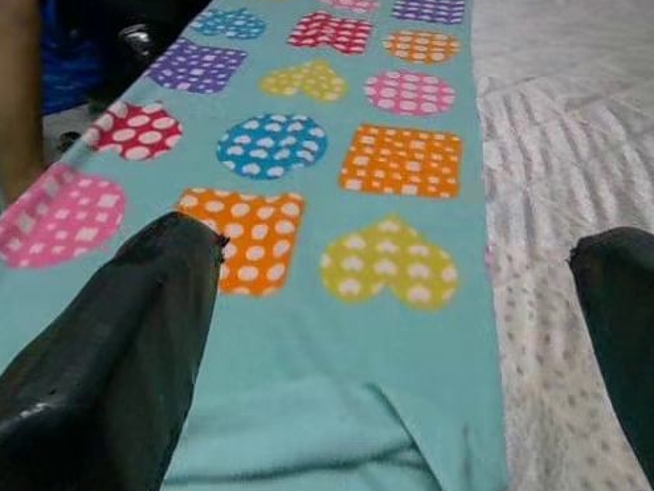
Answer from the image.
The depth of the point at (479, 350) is 0.44 m.
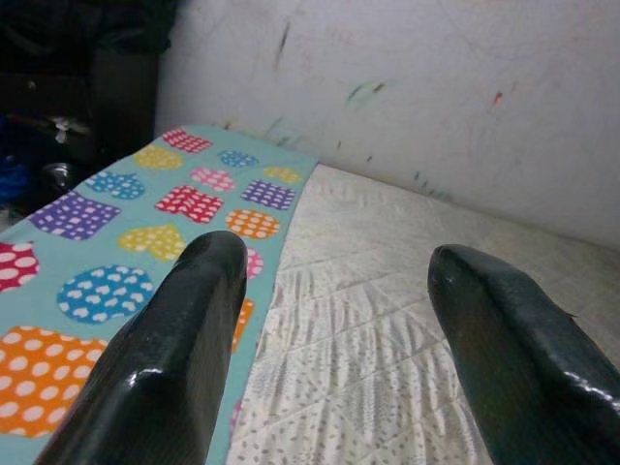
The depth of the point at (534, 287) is 0.07 m.
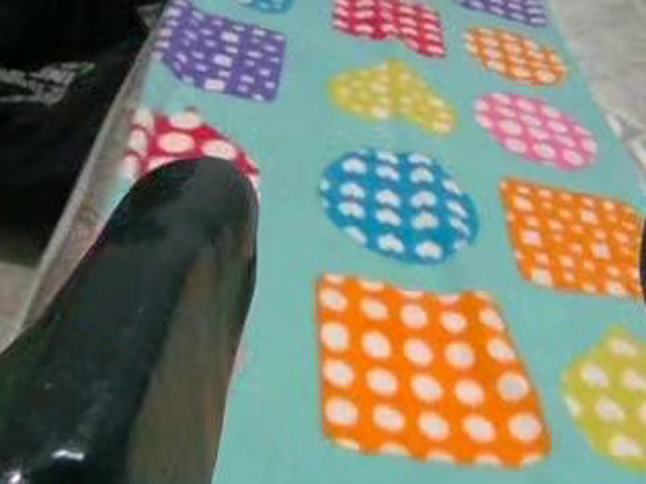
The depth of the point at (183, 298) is 0.07 m.
